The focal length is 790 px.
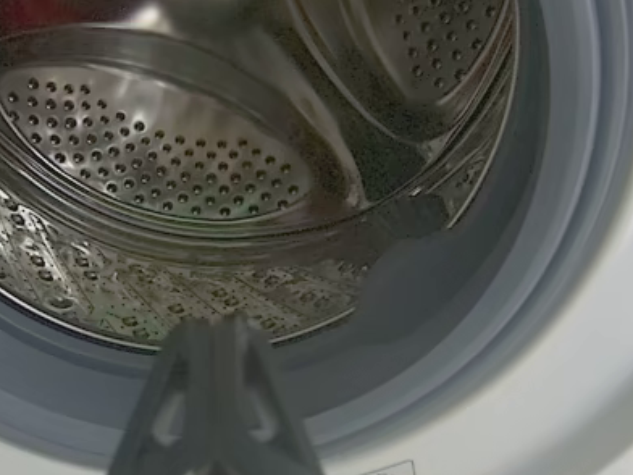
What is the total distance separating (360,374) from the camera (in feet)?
1.246

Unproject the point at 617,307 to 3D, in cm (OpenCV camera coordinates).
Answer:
(12.5, 3.0, 34.7)

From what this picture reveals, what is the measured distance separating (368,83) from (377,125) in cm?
4.0

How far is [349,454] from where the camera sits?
382mm

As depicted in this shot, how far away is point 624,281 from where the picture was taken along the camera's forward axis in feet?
1.120

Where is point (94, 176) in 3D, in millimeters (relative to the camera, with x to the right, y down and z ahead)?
(-201, -54, 704)

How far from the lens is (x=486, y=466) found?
0.386 meters

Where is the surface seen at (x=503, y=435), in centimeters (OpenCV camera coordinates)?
(8.6, 9.3, 37.8)

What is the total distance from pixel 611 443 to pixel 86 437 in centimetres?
24.2

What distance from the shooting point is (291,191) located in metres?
0.743

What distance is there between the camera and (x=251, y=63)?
2.226 feet

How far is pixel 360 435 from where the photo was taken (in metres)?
0.374

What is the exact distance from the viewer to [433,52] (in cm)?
67.7

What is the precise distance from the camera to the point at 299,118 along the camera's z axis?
2.321 ft
